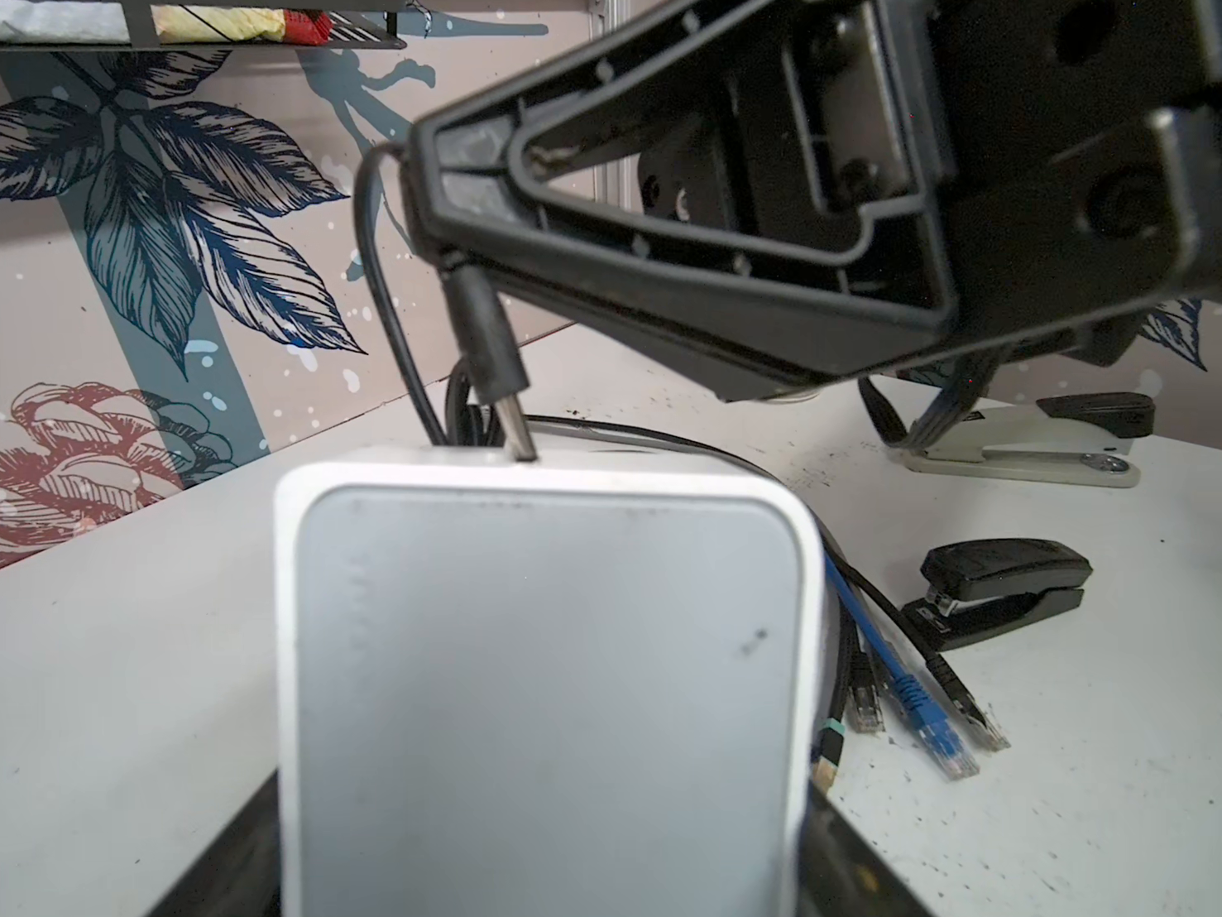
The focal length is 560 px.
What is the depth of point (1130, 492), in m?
0.41
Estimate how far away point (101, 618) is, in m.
0.39
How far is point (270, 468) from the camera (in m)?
0.55
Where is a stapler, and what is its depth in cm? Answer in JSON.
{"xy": [1001, 584], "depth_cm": 29.7}
